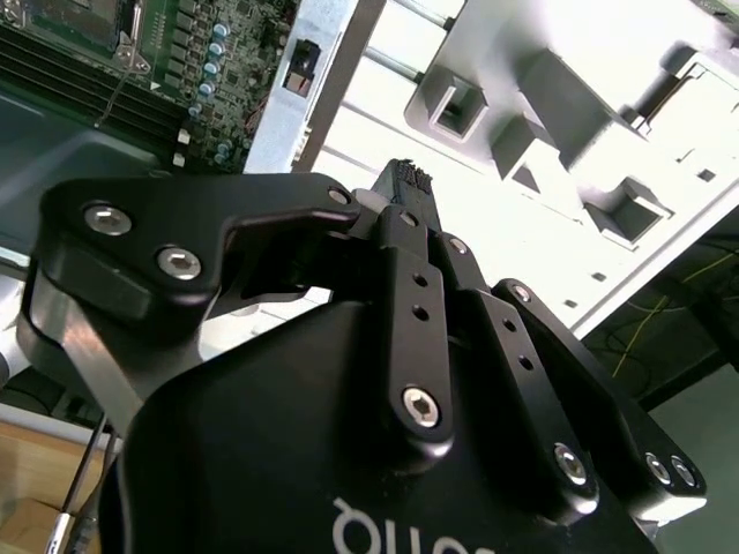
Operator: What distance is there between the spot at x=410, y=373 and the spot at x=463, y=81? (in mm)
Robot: 294 mm
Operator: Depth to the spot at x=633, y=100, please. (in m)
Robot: 0.325 m
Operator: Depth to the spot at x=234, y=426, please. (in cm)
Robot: 6.1 cm
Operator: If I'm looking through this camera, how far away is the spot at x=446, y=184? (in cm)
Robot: 38.2 cm
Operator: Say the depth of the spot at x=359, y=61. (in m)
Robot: 0.313 m
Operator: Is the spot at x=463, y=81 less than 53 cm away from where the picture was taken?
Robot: yes
